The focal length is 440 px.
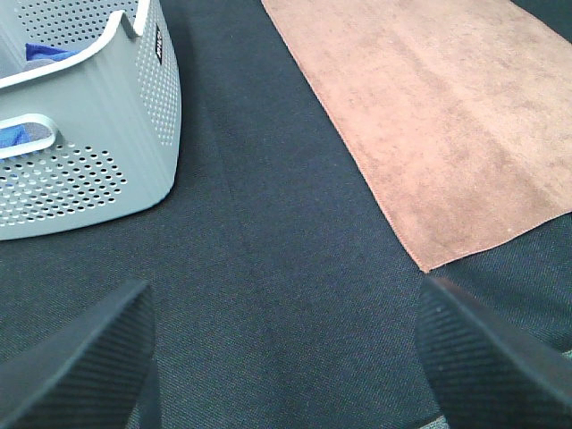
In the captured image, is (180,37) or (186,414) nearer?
(186,414)

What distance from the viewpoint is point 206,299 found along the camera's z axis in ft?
1.315

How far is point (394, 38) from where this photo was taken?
0.607 metres

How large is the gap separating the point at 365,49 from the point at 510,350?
570mm

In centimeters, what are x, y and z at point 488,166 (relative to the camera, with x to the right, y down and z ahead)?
(20.8, -2.9, 45.3)

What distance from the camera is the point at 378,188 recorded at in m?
0.455

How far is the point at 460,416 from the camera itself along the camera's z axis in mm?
97

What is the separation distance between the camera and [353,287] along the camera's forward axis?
0.390m

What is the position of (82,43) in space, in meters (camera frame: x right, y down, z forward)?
(-0.288, -0.216, 0.635)

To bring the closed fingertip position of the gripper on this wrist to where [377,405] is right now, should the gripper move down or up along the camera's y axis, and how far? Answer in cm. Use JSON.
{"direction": "down", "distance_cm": 12.3}

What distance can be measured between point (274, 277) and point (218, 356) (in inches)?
3.27

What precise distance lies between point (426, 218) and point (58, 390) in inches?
15.47

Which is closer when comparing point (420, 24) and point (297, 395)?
point (297, 395)

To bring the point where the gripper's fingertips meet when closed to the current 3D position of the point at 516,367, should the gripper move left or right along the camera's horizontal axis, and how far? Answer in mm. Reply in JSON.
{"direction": "right", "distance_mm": 40}

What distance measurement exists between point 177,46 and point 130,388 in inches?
25.38

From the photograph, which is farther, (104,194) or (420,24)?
(420,24)

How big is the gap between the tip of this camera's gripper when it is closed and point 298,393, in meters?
0.251

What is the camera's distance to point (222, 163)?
1.665ft

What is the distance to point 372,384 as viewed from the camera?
337mm

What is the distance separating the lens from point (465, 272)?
38.6cm

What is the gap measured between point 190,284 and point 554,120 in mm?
420

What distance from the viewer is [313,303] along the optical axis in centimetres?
38.5

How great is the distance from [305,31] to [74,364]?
0.633 m

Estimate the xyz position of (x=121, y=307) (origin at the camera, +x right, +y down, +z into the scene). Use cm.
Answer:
(-3.6, 2.5, 9.9)

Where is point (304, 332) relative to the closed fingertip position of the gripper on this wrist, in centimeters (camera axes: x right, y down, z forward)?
(1.7, 8.4, 24.9)
